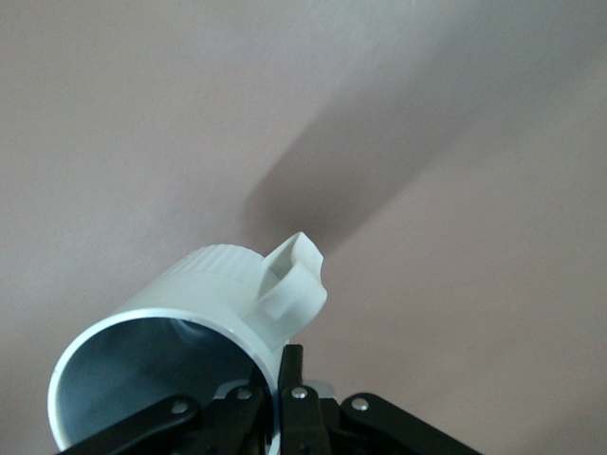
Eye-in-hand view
From the camera, how far is the mug at [181, 355], in mm? Just the number.
Answer: 206
Give the depth of the point at [424, 439] relative to the camera. [mm] Just the number.
Answer: 93
I need to know which of the point at [329, 433] and the point at [546, 27] is farther from the camera.
Answer: point at [546, 27]
How far does the point at [439, 80] lie from the point of view of this shot, in mm? Just the number.
Answer: 256
